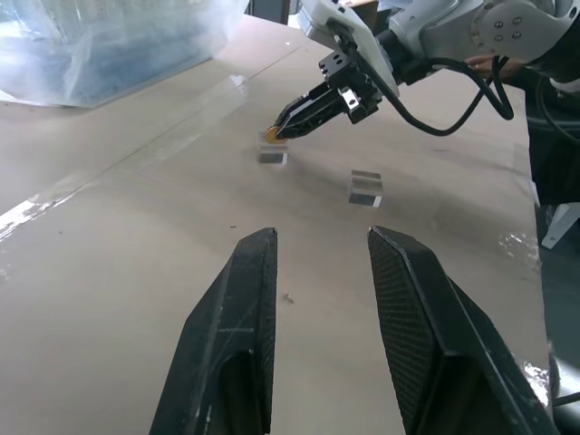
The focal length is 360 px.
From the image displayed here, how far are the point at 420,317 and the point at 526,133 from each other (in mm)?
541

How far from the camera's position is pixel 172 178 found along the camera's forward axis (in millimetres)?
345

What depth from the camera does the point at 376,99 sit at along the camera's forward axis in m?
0.313

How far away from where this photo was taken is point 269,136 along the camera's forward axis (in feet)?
1.243

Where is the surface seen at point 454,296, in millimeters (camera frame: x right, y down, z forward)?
(31, 15, 67)

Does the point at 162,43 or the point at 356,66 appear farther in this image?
the point at 162,43

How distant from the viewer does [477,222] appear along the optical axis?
1.111 ft

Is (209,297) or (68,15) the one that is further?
(68,15)

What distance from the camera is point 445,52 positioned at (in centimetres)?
30.2

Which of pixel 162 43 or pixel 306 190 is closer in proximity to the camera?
pixel 306 190

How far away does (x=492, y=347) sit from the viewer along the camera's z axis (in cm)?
6.2

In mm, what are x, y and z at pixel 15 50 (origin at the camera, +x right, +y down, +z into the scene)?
(-294, -182, 379)

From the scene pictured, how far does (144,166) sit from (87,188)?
0.057 m

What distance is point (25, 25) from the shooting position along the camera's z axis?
1.226 feet

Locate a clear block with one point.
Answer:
[273,154]

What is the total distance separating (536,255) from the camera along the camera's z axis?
0.313 meters

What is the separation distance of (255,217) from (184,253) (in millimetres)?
71

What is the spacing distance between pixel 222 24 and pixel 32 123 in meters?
0.320
